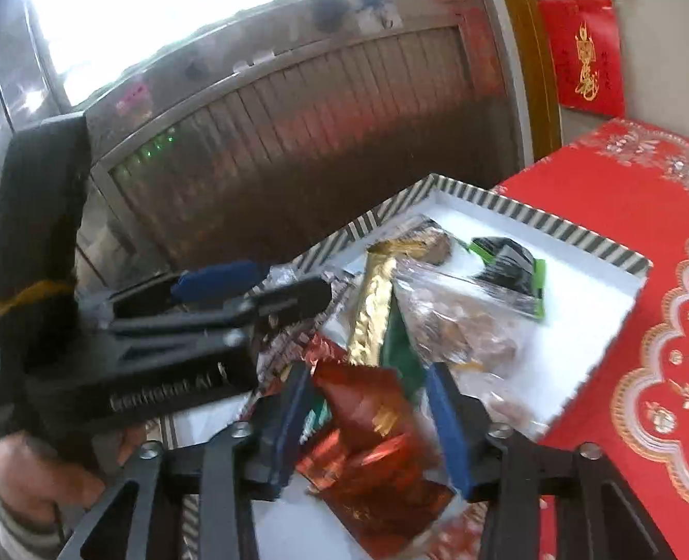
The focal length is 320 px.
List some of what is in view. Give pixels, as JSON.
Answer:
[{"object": "red foil packet", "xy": [372, 453]}]

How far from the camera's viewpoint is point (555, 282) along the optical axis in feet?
0.635

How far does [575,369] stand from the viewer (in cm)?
14.5

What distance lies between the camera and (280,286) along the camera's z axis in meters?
0.135

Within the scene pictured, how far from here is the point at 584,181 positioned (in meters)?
0.272

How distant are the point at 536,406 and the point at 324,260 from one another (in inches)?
8.13

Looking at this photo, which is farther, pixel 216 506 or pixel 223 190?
pixel 223 190

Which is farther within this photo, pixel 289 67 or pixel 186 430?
pixel 289 67

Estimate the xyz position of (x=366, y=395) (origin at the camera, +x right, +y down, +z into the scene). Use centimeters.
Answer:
(0.9, 4.7, 12.4)

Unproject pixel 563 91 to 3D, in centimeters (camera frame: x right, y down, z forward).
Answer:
(45.9, -42.0, 47.5)

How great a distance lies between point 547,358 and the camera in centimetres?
15.8

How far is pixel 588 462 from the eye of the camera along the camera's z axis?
0.178 feet

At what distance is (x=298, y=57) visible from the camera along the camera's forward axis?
0.351 meters

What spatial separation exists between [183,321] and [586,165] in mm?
435

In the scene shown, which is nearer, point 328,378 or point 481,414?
point 481,414

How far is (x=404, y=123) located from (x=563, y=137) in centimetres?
42.8

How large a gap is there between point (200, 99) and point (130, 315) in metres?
0.319

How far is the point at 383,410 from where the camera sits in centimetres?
12.1
